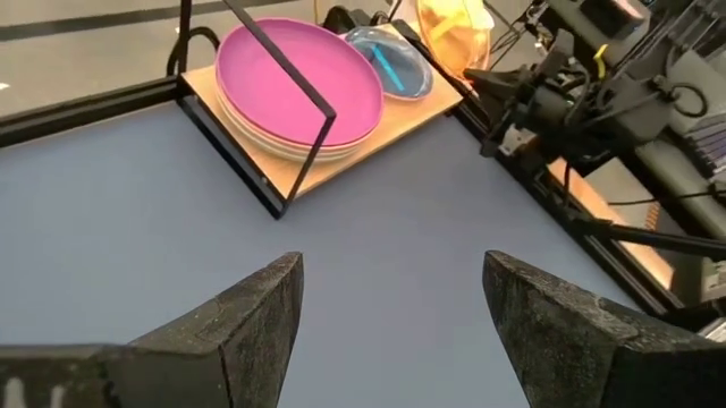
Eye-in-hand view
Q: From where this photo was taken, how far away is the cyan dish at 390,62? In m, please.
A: Roughly 0.597 meters.
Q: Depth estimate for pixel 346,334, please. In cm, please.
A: Roughly 39.6 centimeters.
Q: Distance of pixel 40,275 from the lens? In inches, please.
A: Roughly 12.3 inches.
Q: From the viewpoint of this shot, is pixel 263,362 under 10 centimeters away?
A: Yes.
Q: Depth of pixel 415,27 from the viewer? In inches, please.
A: Roughly 31.6 inches.
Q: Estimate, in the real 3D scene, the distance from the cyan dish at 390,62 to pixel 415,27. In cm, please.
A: Roughly 27.0 centimeters.
